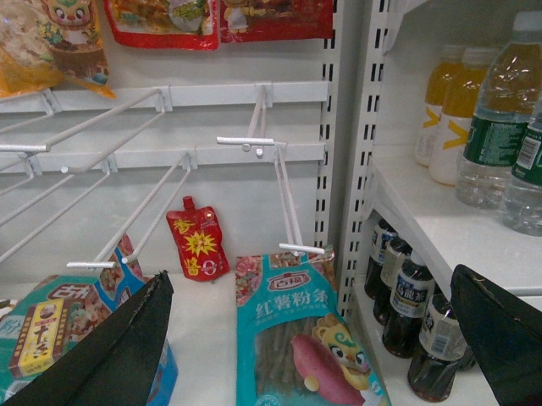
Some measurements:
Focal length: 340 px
Locate a teal noodle packet and estimate the distance from the camera (millimeters).

(297, 338), 497 millimetres

Distance from point (281, 270) to point (351, 312)? Give it in millimeters. Roughly is fine.

209

What is the distance between the camera and point (485, 284)? Give it in millimeters. Roughly is fine.

88

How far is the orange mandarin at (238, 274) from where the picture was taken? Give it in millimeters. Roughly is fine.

Orange mandarin not visible

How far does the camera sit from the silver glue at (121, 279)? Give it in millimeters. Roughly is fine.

Not in frame

